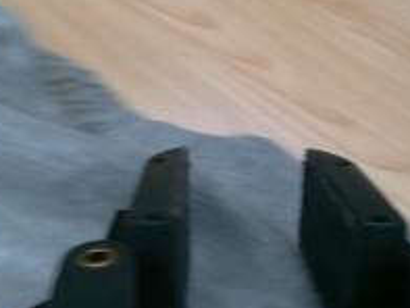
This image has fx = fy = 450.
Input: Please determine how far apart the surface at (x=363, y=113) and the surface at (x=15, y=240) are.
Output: About 15.5 centimeters apart.
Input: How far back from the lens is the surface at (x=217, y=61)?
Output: About 22.1 centimeters from the camera.
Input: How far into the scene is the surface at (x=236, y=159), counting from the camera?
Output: Depth: 18.4 centimeters.
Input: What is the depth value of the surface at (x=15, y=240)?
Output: Around 16.3 centimeters.
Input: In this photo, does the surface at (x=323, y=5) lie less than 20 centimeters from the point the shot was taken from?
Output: No.
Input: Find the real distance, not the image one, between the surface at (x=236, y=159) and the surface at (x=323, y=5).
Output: About 11.2 centimeters.
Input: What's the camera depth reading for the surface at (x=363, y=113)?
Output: The surface at (x=363, y=113) sits about 20.7 centimeters away.
